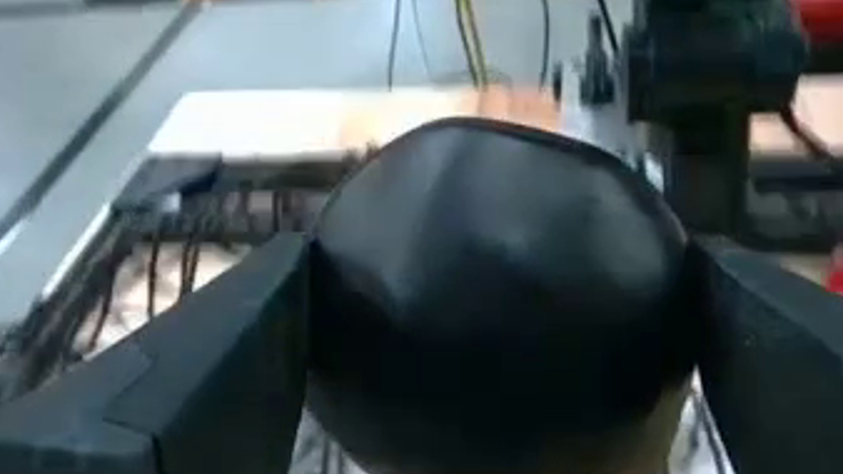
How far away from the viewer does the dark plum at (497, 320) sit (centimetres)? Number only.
9.2

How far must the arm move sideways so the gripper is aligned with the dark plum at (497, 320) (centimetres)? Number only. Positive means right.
-0.2

